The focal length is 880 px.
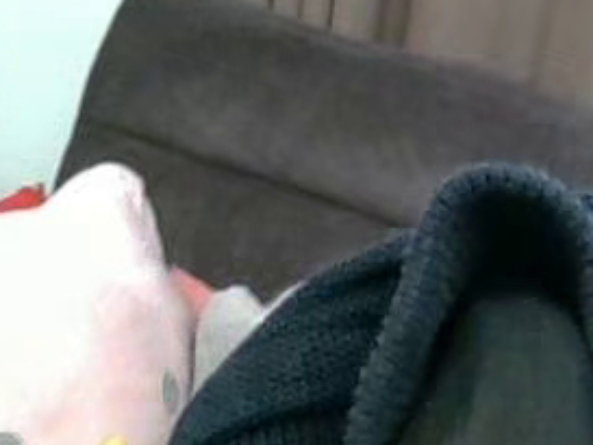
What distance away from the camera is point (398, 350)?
71mm

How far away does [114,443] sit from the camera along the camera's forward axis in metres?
0.789

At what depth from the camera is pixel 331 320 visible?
0.088 m

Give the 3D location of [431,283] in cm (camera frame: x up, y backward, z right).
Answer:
(-0.5, -7.2, 1.1)

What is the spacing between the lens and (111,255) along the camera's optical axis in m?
0.895

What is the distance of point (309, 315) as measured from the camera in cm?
9.0

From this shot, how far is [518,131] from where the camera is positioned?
1002mm

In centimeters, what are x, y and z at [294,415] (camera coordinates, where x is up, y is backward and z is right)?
(-1.9, -8.5, 0.0)

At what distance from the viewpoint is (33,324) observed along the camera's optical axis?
0.790m

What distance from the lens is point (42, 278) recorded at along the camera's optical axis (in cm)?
82.3

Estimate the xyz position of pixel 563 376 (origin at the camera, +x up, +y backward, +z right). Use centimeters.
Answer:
(-1.1, -6.1, 1.9)

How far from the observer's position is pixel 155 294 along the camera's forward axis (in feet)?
2.981
